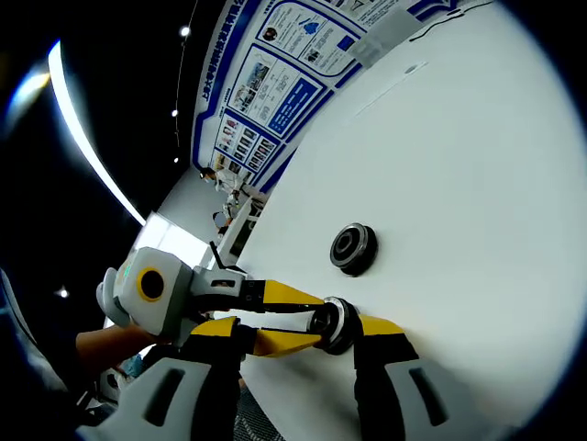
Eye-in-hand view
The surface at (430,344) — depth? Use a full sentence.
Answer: The photo places the surface at (430,344) at a depth of 0.07 m.
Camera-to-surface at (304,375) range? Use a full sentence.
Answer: The surface at (304,375) lies at roughly 0.13 m from the camera.
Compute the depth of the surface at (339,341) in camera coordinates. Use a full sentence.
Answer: The camera is separated from the surface at (339,341) by 0.11 m.
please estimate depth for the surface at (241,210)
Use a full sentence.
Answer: The range from the camera to the surface at (241,210) is 2.06 m.
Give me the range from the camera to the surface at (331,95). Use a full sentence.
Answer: The distance from the camera to the surface at (331,95) is 1.87 m.
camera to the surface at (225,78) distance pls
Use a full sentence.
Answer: The surface at (225,78) is at a depth of 1.93 m.
